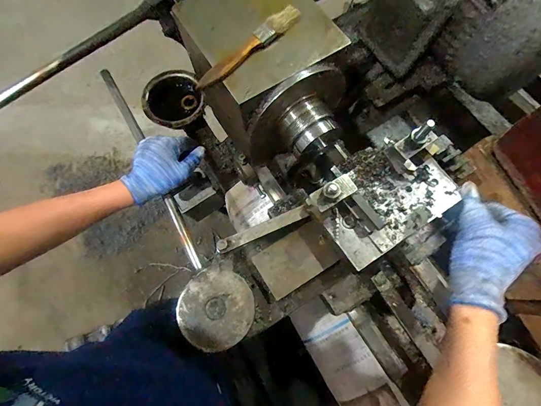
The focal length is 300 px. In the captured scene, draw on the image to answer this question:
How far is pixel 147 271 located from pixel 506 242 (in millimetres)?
1318

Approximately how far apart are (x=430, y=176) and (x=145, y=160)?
1.298 feet

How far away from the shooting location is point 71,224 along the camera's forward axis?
39.7 cm

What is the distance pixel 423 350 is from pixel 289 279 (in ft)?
0.62

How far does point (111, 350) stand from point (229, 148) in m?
0.42

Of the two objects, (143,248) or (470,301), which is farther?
(143,248)

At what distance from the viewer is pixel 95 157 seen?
1.50 m

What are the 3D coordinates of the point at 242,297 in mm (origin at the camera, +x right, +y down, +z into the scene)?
(-37, 123, 393)

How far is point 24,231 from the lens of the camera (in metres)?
0.36

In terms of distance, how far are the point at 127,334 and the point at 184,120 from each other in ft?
1.34

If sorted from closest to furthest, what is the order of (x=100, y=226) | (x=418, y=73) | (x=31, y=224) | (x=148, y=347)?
(x=31, y=224) → (x=148, y=347) → (x=418, y=73) → (x=100, y=226)

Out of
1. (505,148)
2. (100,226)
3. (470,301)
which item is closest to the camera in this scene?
(470,301)

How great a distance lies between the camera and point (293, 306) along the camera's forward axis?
0.41 metres

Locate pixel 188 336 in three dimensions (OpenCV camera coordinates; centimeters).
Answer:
(-10.5, 17.0, 38.3)

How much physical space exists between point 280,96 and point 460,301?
0.941 feet

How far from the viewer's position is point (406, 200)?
0.40 meters

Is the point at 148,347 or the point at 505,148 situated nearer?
the point at 505,148

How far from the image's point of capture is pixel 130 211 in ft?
4.22

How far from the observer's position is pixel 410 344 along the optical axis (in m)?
0.43

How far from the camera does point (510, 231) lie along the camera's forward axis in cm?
29.2

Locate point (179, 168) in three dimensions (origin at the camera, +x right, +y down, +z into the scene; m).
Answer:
(-0.134, -0.051, 0.443)

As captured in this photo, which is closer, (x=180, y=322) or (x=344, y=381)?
(x=180, y=322)

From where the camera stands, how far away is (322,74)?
0.37 m
